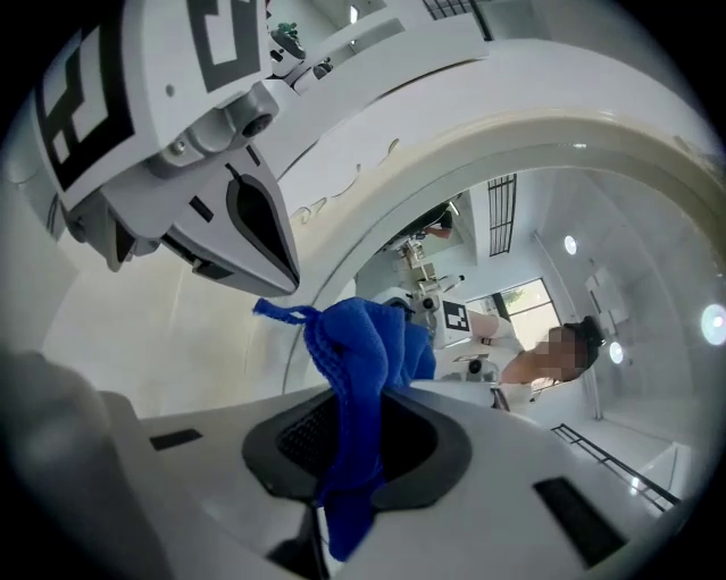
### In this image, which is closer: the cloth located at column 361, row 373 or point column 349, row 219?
That's the cloth located at column 361, row 373.

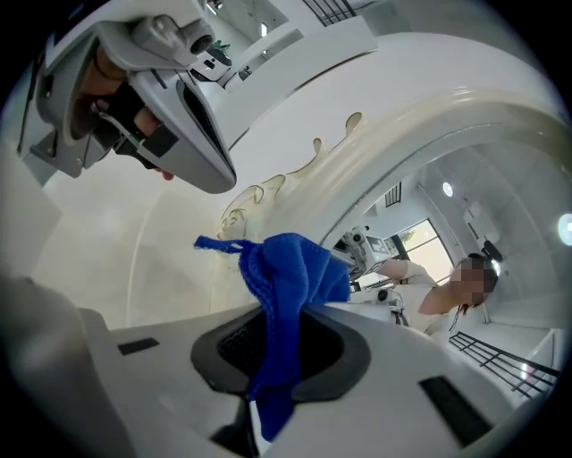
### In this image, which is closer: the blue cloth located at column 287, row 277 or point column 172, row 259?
That's the blue cloth located at column 287, row 277.

